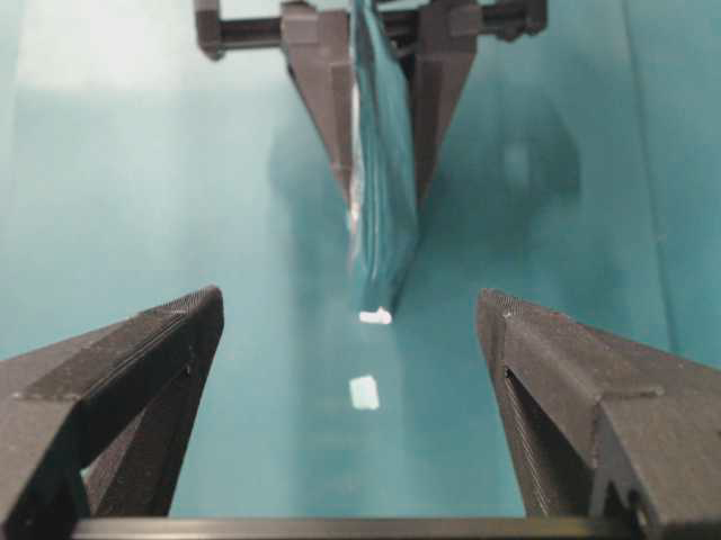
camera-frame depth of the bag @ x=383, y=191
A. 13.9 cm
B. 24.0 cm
B.
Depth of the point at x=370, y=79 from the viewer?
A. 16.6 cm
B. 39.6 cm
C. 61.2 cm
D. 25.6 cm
D.
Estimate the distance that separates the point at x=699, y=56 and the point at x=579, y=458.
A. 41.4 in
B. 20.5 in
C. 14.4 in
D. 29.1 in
C.
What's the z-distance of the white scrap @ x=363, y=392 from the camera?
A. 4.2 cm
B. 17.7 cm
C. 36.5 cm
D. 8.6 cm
C.
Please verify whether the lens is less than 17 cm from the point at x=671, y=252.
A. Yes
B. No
B.
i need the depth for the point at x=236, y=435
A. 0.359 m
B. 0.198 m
A.
